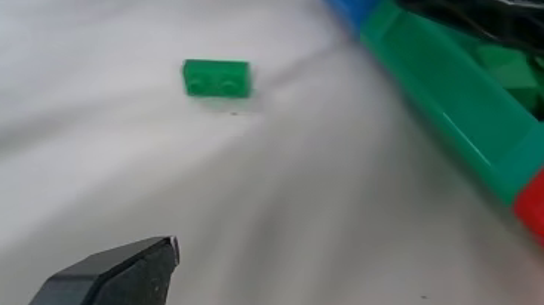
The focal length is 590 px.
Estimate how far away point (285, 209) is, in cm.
25.0
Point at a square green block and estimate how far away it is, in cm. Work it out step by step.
Position in the image: (217, 80)
Edges: (184, 77), (249, 80)
Size in pixels = √((249 − 184)² + (80 − 77)²) = 65 px
Real size ≈ 3.2 cm
Distance = focal length × real size / size in pixels = 590 × 3.2 / 65 = 29.0 cm
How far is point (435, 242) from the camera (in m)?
0.24
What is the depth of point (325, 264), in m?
0.23
